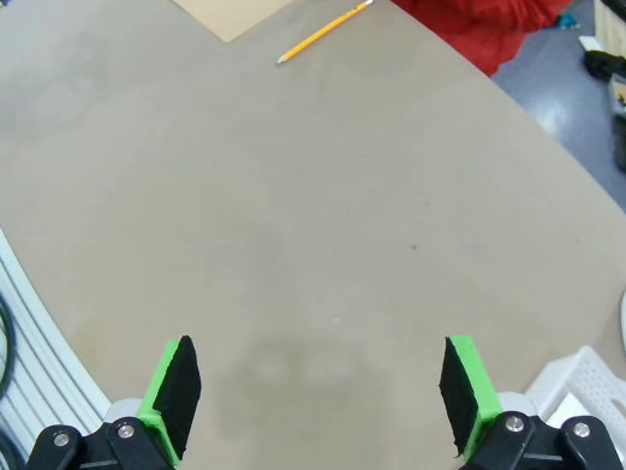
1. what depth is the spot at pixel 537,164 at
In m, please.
0.492 meters
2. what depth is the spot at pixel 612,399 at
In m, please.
0.357 meters
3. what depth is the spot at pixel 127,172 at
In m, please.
0.466 meters
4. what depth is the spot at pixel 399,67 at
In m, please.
0.523 meters
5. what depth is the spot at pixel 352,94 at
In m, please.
0.507 meters
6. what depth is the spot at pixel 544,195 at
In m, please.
0.479 meters
